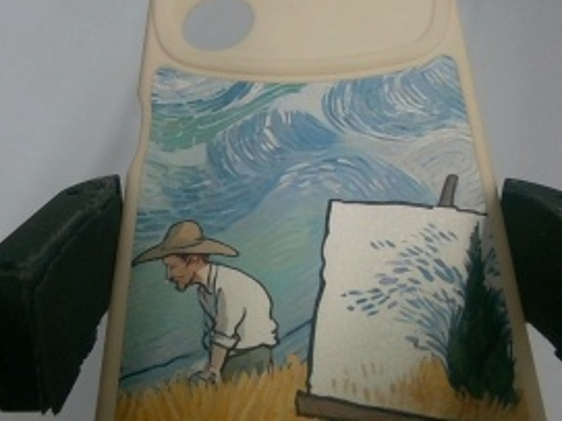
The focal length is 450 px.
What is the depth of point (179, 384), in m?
0.071
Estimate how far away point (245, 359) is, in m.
0.072
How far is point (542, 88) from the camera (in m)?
0.274
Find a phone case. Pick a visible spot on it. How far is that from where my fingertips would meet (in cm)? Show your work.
Where the fingertips would meet: pixel (308, 202), depth ≈ 11.4 cm
Phone case: pixel (314, 216), depth ≈ 8.2 cm
Forward = object depth − fingertip depth = 8.2 − 11.4 = -3.2 cm
Right of the fingertips ≈ -0.2 cm
Down from the fingertips ≈ 0.1 cm
Distance = √(forward² + right² + down²) = √((-3.2)² + (-0.2)² + 0.1²) = 3.2 cm
